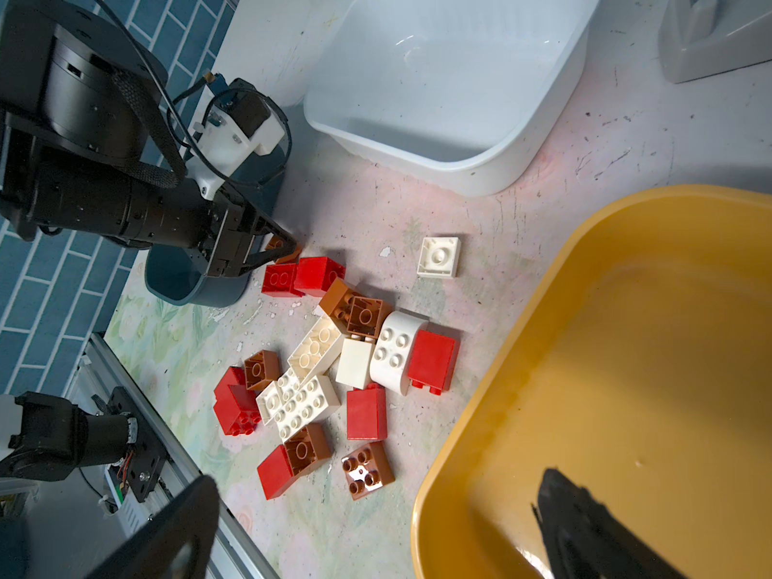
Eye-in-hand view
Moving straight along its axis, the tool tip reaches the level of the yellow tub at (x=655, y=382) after 8.9 centimeters.
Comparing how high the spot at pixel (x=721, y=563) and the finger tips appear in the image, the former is lower.
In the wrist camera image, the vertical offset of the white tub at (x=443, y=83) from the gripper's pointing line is 12.4 centimeters up.
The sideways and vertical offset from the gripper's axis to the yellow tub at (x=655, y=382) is 17.0 centimeters right and 3.9 centimeters down.
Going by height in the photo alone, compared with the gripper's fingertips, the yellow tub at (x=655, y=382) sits higher.
